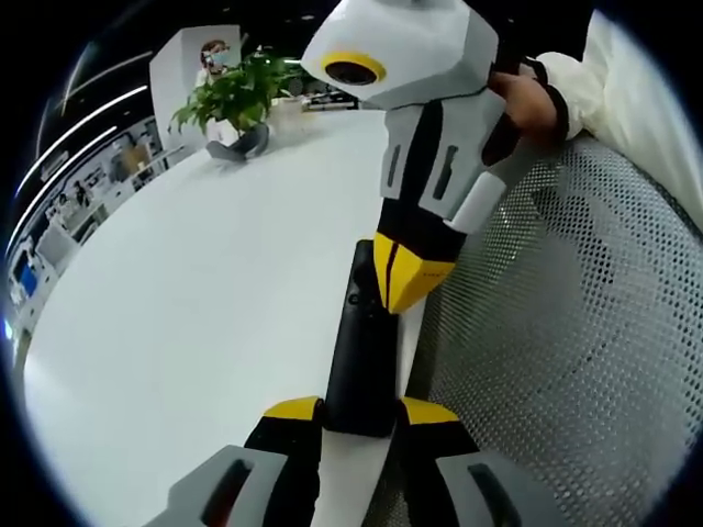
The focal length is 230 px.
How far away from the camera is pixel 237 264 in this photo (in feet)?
0.686

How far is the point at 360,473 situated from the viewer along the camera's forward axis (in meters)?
0.093

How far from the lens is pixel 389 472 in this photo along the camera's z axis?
9.3 cm

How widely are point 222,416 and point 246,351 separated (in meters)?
0.052

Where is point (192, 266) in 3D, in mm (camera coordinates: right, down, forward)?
(-193, -17, 210)

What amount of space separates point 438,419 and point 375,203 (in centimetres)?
24.9

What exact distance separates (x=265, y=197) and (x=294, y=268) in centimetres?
17.6

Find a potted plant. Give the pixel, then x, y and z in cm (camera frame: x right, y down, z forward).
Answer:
[236, 100], at (-32.8, -46.9, 39.5)

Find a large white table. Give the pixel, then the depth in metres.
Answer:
(199, 306), 0.173 metres

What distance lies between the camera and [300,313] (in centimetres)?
16.9

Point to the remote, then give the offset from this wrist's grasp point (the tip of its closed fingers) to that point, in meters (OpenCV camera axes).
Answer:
(364, 351), offset (0.003, -0.008, 0.010)

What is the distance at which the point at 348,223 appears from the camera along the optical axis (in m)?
0.247

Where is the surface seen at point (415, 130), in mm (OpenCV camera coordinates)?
(28, -81, 103)

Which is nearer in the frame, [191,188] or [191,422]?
[191,422]

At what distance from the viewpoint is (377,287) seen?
0.158 meters

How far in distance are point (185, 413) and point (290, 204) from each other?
264 millimetres

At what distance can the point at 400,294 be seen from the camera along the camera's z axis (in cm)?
13.0

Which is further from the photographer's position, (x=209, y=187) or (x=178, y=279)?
(x=209, y=187)

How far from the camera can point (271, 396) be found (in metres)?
0.125

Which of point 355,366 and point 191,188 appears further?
point 191,188
